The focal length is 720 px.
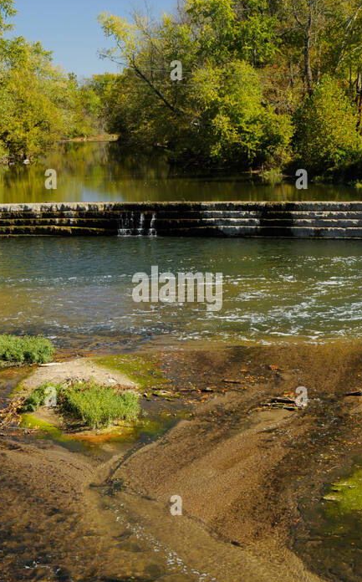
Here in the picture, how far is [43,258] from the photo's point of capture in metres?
23.6

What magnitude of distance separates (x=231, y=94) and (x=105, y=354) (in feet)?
115

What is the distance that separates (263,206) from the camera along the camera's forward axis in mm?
27705

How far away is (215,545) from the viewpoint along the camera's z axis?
6.75 m

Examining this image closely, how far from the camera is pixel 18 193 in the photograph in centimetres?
3727

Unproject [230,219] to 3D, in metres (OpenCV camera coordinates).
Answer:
(1.89, -2.72, 27.63)

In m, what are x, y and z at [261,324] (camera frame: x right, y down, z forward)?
(1.69, 0.70, 15.07)

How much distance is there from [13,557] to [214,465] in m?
2.75

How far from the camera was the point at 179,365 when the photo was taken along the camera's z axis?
12.4 metres

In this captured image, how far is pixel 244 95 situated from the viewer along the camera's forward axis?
44.7 meters

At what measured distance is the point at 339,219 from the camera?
88.3 ft

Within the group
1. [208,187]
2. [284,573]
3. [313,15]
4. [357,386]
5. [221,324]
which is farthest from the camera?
[313,15]

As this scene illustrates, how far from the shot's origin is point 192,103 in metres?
53.2

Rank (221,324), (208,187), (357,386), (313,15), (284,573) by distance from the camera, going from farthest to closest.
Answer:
(313,15), (208,187), (221,324), (357,386), (284,573)

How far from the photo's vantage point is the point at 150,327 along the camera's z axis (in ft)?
49.2

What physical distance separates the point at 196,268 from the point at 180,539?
49.7ft

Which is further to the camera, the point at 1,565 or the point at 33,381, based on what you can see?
the point at 33,381

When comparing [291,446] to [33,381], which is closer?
[291,446]

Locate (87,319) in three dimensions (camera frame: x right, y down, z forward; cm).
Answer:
(-207, 62, 1578)

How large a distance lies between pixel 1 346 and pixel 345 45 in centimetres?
3973

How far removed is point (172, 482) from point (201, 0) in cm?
4642

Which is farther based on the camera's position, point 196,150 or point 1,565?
point 196,150

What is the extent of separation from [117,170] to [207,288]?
3313 cm
